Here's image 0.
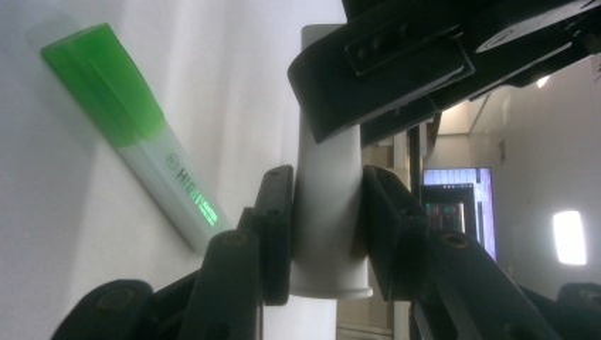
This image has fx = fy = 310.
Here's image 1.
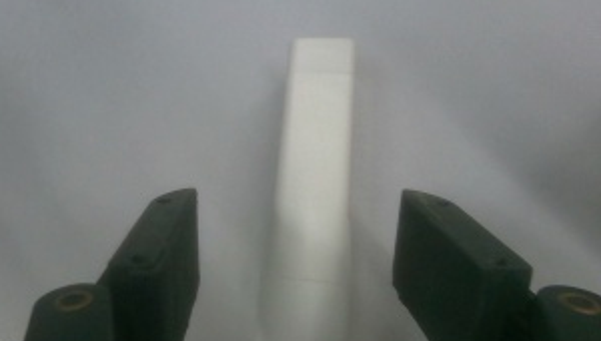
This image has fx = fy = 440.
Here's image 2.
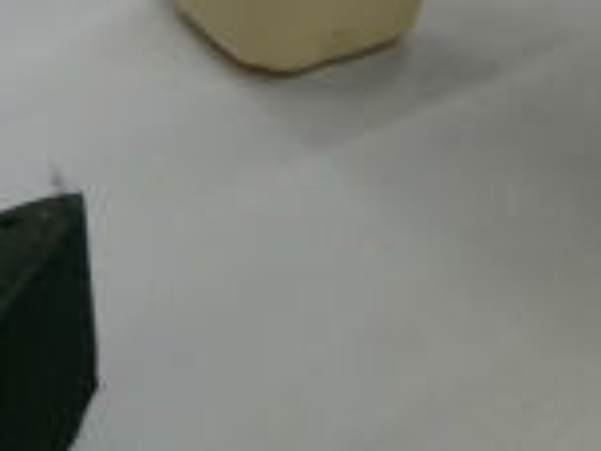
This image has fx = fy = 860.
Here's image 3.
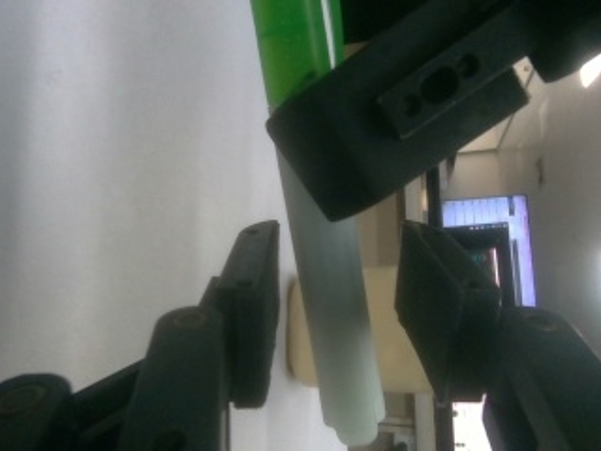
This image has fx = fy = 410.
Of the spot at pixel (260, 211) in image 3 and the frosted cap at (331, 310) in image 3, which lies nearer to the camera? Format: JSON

{"value": "frosted cap at (331, 310) in image 3"}

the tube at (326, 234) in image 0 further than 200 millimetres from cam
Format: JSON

{"value": false}

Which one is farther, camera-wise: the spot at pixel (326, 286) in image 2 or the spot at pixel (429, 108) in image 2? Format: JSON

{"value": "spot at pixel (429, 108) in image 2"}

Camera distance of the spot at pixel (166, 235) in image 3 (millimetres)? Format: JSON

{"value_mm": 166}

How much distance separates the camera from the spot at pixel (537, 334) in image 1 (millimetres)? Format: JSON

{"value_mm": 65}

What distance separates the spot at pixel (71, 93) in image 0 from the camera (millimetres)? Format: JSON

{"value_mm": 109}

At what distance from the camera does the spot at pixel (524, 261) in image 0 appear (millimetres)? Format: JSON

{"value_mm": 3257}

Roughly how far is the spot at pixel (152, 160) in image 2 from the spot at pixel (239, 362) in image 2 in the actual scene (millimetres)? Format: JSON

{"value_mm": 80}

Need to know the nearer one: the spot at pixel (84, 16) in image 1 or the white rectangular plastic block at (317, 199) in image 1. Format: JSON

{"value": "white rectangular plastic block at (317, 199) in image 1"}

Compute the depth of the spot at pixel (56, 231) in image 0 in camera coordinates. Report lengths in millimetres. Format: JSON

{"value_mm": 104}

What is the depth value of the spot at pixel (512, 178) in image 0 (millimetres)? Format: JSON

{"value_mm": 3483}

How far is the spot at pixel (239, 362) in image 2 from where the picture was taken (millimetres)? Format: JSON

{"value_mm": 217}

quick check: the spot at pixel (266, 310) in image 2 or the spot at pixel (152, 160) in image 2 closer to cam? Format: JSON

{"value": "spot at pixel (266, 310) in image 2"}

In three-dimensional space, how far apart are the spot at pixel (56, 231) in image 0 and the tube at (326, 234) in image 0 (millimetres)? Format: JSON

{"value_mm": 94}

